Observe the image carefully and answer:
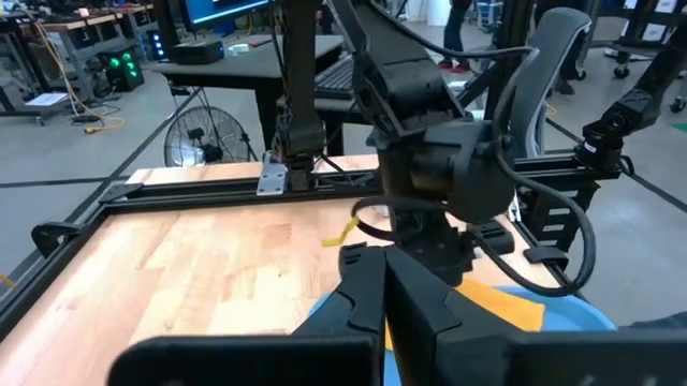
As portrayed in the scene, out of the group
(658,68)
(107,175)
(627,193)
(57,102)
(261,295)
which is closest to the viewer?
(261,295)

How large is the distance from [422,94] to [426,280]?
0.841ft

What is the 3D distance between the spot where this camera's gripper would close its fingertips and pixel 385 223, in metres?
0.490

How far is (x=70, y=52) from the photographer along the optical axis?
3.662 meters

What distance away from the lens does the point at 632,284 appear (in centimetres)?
149.2

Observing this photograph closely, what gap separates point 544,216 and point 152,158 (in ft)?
9.417

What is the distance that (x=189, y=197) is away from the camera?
655mm

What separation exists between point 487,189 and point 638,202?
2368 millimetres

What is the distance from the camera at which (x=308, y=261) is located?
0.524 metres

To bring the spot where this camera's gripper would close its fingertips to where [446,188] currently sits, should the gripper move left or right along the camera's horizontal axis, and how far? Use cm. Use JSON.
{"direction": "right", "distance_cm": 6.9}

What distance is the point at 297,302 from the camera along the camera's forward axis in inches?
18.00

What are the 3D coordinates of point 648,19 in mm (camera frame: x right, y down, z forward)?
(3469, -2033, 3951)

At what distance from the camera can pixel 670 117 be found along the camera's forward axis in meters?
3.097

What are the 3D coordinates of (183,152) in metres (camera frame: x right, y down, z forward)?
(-0.894, -0.242, 1.896)

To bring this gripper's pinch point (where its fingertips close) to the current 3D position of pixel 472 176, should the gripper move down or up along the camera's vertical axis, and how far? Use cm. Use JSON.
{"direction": "up", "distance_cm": 3.4}

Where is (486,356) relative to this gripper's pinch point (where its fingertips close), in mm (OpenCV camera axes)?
(7, 0, -68)

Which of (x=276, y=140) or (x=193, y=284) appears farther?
(x=276, y=140)

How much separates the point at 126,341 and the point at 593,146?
84.4 centimetres

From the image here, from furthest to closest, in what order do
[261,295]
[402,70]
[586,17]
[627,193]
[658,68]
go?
[627,193] → [586,17] → [658,68] → [261,295] → [402,70]

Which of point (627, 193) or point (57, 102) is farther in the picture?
point (57, 102)

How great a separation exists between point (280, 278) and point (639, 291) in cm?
167.8

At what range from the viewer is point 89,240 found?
577mm

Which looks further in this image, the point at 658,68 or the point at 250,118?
the point at 250,118

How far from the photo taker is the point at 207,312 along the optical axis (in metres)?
0.448

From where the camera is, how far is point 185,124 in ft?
6.375

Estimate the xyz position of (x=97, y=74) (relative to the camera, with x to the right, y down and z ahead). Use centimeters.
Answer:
(-305.8, -150.5, 422.0)

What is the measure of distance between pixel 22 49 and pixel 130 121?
139.3 cm
